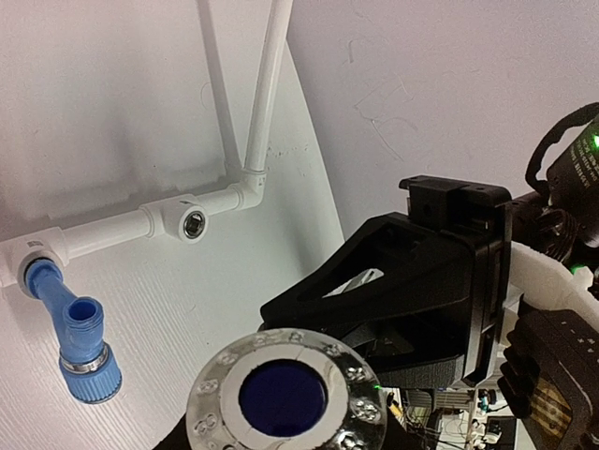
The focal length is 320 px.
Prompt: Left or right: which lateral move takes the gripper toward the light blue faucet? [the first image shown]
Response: left

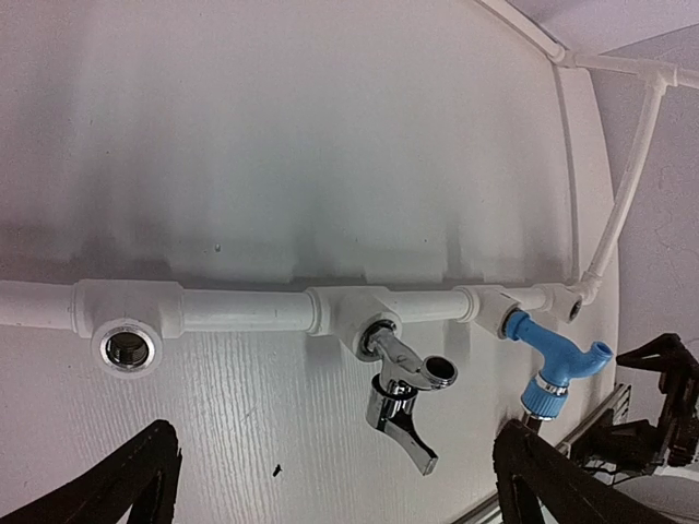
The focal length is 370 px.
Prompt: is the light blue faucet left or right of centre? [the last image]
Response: right

